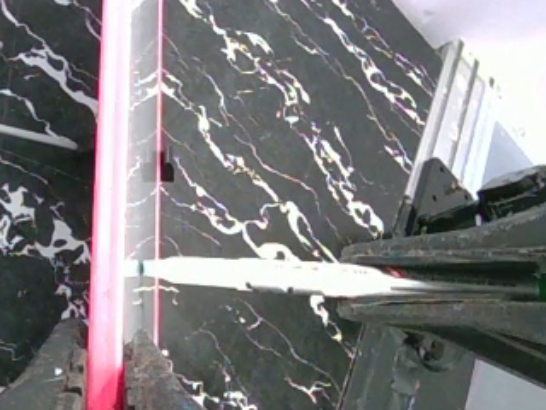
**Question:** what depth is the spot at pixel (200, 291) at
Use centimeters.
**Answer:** Its depth is about 49 centimeters.

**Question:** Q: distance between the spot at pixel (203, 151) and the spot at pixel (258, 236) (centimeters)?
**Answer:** 7 centimeters or so.

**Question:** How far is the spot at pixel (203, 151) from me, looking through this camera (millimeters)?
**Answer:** That's 534 millimeters.

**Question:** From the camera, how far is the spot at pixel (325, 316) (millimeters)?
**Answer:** About 569 millimeters from the camera.

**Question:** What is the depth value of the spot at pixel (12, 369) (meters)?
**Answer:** I'd say 0.37 meters.

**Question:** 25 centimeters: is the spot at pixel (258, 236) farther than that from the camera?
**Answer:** Yes.

